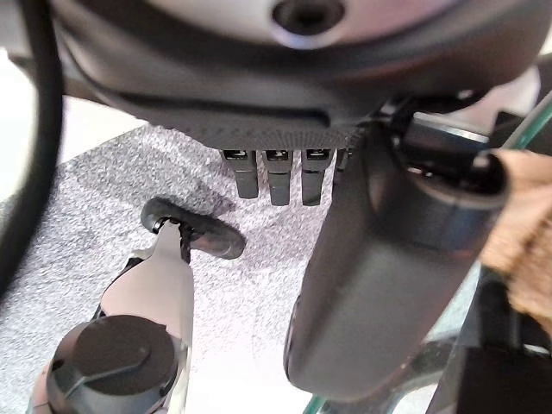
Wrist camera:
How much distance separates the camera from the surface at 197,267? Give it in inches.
22.2 in
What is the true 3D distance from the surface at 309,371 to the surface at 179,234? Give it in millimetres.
396 mm
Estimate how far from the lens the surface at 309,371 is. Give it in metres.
0.094 m
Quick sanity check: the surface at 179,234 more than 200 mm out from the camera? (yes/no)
yes
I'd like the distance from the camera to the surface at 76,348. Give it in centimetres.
17.2 cm
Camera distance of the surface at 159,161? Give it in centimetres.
47.8 cm
